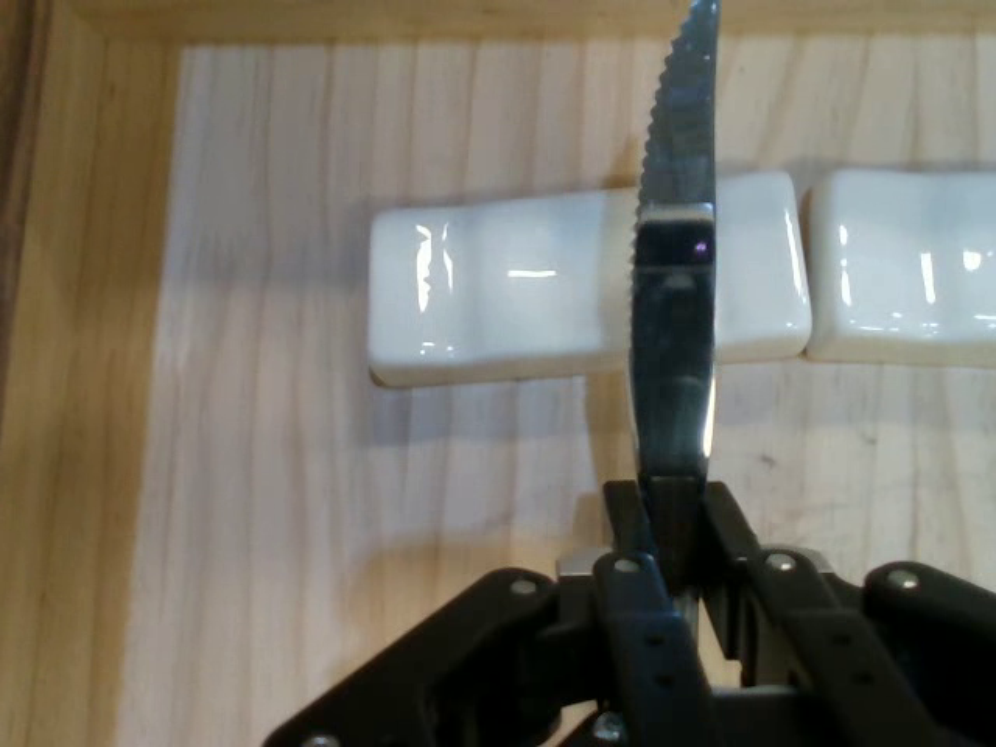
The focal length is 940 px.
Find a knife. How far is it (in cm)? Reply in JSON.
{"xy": [673, 385], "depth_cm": 16.9}
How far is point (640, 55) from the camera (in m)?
0.254
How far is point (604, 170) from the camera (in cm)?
24.9
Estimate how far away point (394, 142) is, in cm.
25.7
